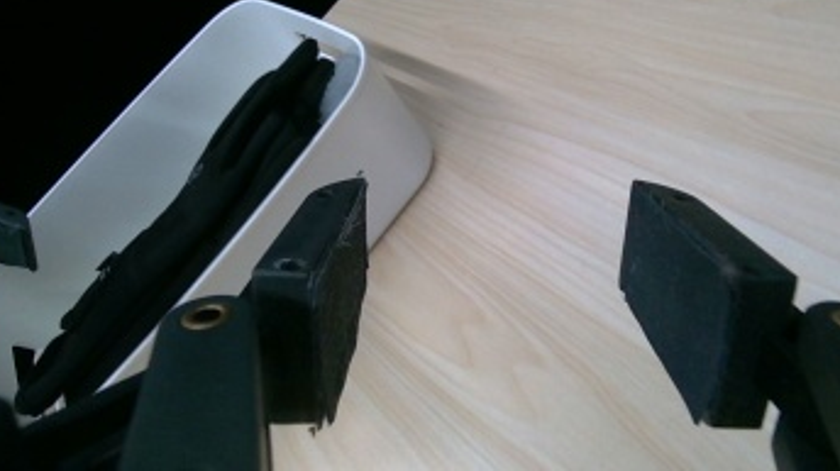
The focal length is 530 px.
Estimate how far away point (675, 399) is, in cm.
21.8
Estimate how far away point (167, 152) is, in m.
0.405
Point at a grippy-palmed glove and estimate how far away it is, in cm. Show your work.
Location: (262, 135)
Edges: (29, 413), (327, 59)
Apparent size = sqrt((327 - 29)^2 + (413 - 59)^2) = 463 px
Physical size ≈ 22.8 cm
Depth = focal length * physical size / apparent size = 530 * 22.8 / 463 = 26.1 cm
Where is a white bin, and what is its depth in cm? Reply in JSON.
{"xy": [123, 181], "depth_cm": 39.3}
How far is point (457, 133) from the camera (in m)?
0.355
